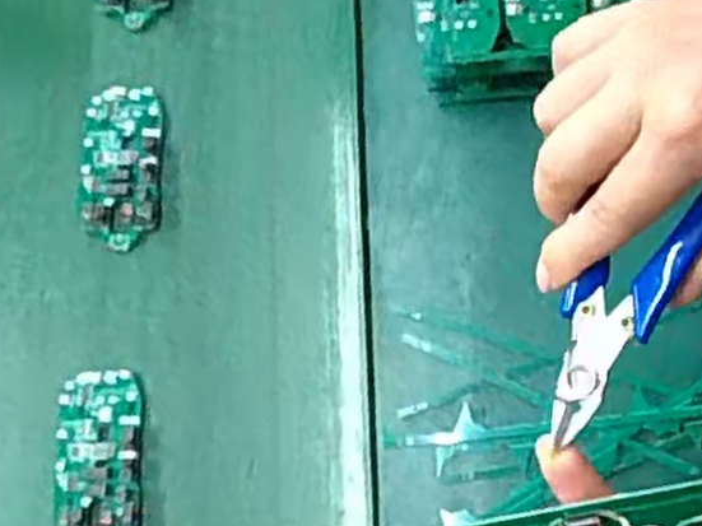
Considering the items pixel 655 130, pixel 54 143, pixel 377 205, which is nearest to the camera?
pixel 655 130

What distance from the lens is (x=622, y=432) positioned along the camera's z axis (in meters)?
0.52

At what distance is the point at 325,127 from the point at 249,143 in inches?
1.80

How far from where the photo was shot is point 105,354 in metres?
0.61

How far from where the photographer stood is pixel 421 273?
572 mm

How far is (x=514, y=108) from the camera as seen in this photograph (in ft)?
1.91

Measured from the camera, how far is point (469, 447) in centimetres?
54.0

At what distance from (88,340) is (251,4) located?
226 mm

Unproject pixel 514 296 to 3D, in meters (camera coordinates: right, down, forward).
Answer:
(0.093, 0.019, 0.559)

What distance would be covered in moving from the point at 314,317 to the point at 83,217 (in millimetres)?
149

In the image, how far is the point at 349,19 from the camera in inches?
25.14

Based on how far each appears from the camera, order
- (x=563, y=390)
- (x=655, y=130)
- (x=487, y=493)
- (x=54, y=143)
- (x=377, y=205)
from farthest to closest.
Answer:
(x=54, y=143) → (x=377, y=205) → (x=487, y=493) → (x=563, y=390) → (x=655, y=130)

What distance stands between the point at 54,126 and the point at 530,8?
0.977 ft

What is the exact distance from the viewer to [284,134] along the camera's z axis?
62.6 cm

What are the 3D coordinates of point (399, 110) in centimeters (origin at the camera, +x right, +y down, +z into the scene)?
(3.1, -9.2, 60.6)

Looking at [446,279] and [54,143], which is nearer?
[446,279]

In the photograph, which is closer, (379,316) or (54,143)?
(379,316)

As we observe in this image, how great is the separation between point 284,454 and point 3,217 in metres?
0.22

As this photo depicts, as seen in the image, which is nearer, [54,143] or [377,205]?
[377,205]

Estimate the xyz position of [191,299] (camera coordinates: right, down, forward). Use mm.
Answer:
(-86, 22, 609)

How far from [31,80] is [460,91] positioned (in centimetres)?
26.6

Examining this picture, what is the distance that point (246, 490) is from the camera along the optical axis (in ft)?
1.89

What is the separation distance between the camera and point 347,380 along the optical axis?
0.58 metres
